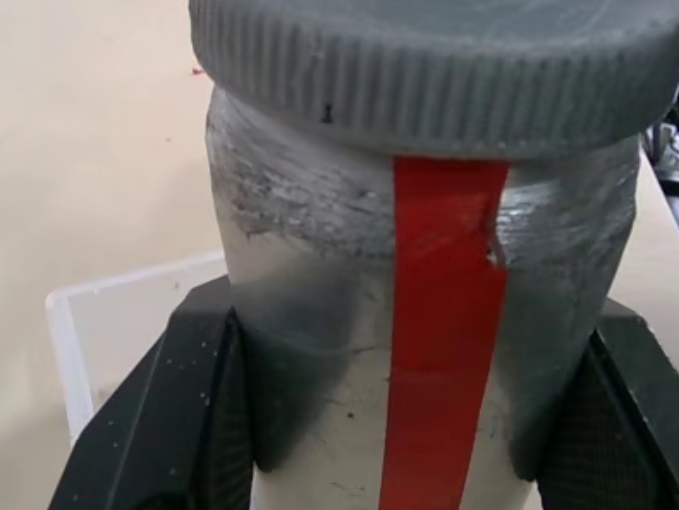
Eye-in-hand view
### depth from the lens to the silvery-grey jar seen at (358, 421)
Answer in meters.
0.070

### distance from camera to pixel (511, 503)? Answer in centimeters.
8.6

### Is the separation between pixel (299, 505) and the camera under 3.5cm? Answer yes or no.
no

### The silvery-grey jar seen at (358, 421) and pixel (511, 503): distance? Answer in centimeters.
2.9

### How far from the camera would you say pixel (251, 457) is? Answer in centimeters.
8.4

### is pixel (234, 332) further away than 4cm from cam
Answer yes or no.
yes

